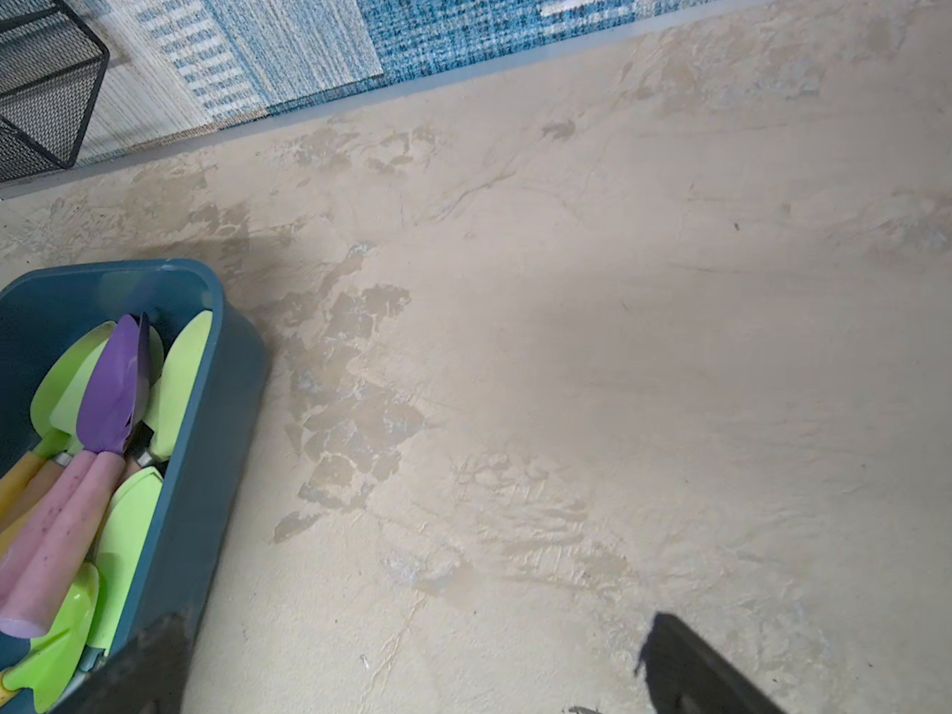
1. State the distance between the gripper fingertips and the purple shovel near [33, 574]. (Unit: cm)
The gap is 27.5cm.
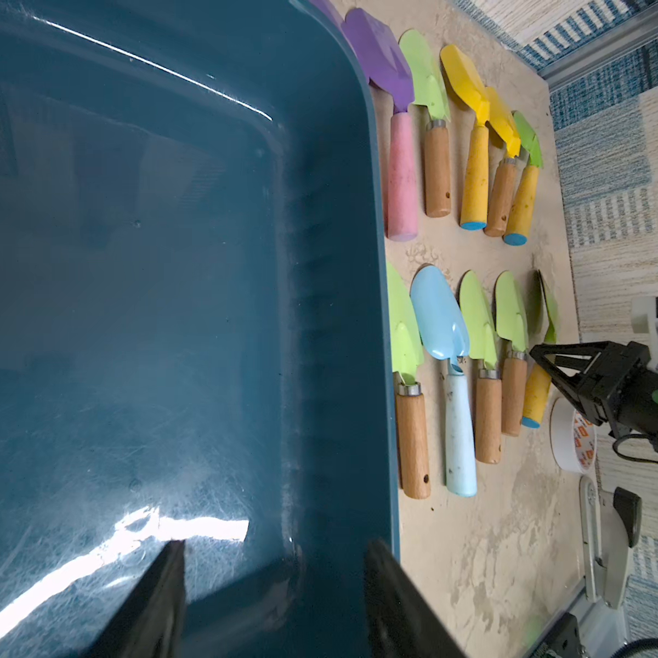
2. State the distance between the gripper fingertips and the blade near [430, 94]. (Unit: cm)
The gap is 39.7cm.
